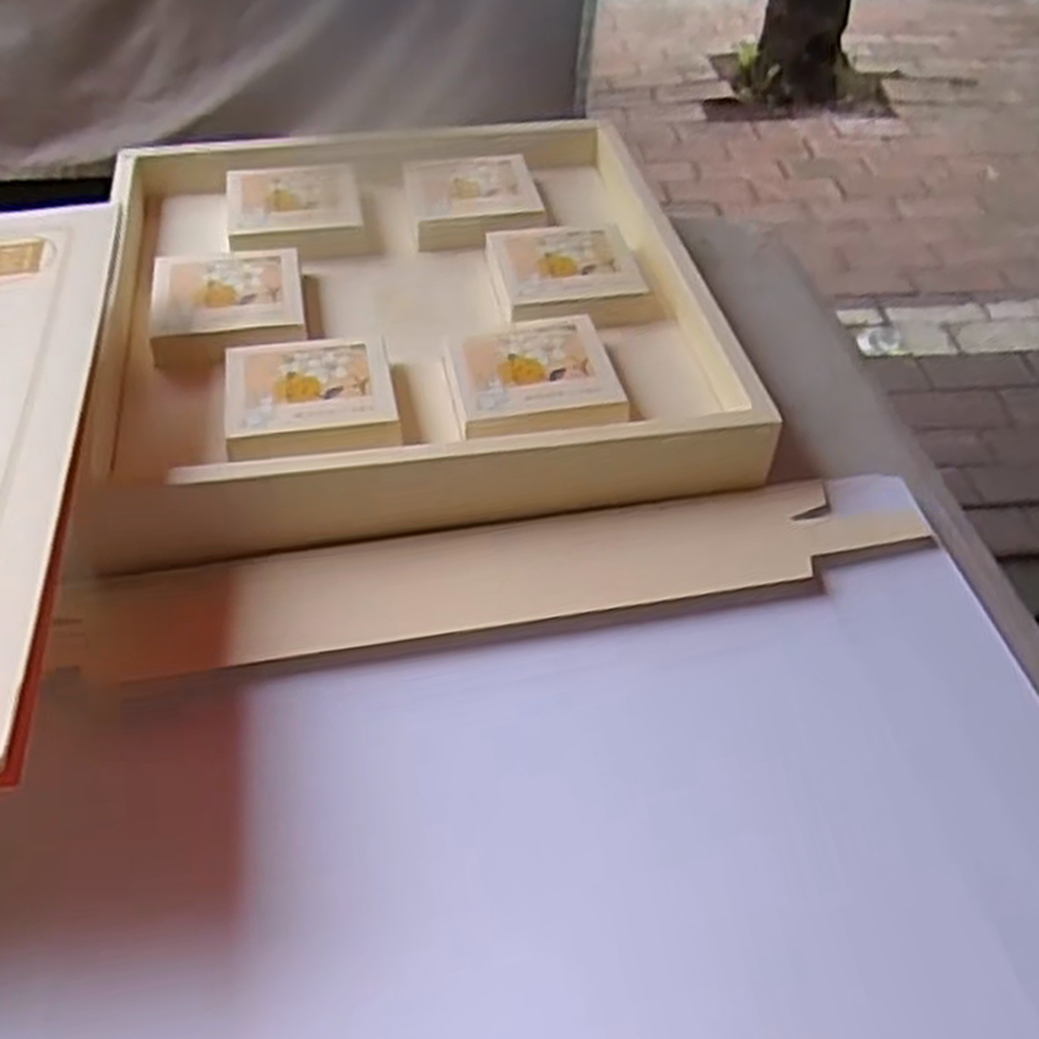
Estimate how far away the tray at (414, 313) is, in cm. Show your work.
Edges: (76, 506), (780, 411)
True size ≈ 43.0 cm
Size in pixels = √((780 - 76)² + (506 - 411)²) = 710 px
Focal length ≈ 1040 px
Depth = focal length · true size / size in pixels = 1040 · 43.0 / 710 = 63.0 cm
